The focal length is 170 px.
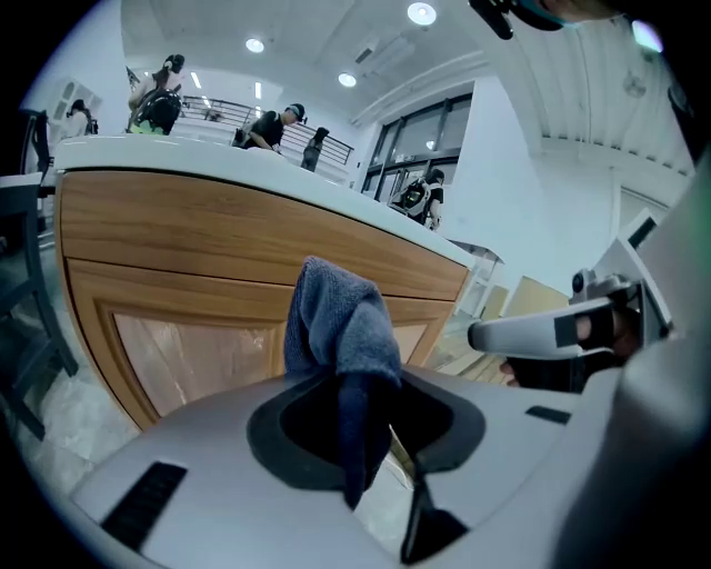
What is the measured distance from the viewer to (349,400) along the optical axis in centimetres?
7.2

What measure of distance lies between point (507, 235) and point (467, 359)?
5.769 ft

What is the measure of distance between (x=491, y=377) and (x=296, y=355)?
5.332 feet

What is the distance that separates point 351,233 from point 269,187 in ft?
0.27

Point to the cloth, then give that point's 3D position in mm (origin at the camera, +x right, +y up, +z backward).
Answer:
(338, 327), at (-10, -24, -89)

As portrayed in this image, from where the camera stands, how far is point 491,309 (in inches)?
71.41

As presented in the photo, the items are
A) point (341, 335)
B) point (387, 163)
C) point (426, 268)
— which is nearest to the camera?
point (341, 335)

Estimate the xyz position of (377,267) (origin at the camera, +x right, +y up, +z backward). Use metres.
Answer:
(0.023, 0.018, -0.186)

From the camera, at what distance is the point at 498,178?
5.619 feet

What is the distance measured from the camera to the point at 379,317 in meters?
0.10

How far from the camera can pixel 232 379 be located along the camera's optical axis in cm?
15.4

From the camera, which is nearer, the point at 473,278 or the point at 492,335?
the point at 492,335

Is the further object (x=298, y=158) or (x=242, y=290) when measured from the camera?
(x=298, y=158)

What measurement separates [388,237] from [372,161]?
5.74 metres

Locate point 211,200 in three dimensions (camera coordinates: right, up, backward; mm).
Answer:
(-103, 59, -89)

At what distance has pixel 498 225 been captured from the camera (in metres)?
1.78

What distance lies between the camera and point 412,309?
25.0 centimetres

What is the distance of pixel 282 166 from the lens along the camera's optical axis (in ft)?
0.35
